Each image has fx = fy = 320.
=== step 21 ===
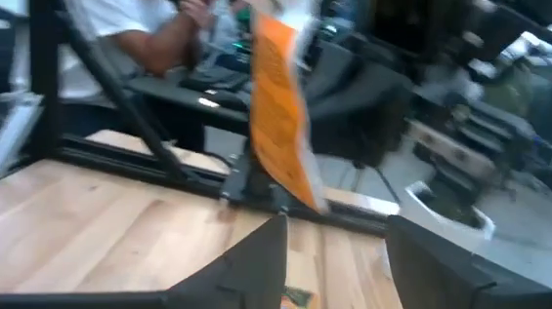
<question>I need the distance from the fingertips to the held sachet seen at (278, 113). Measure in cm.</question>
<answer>Around 5.9cm.</answer>
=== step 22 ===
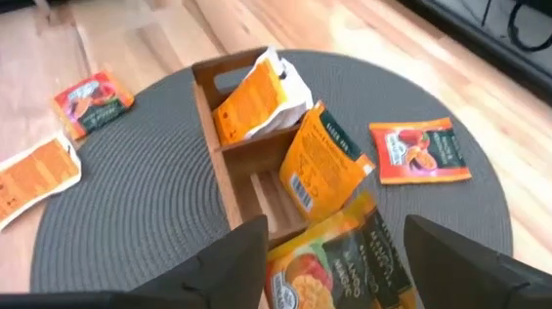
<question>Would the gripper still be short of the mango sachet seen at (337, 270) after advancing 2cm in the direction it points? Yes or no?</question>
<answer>Yes.</answer>
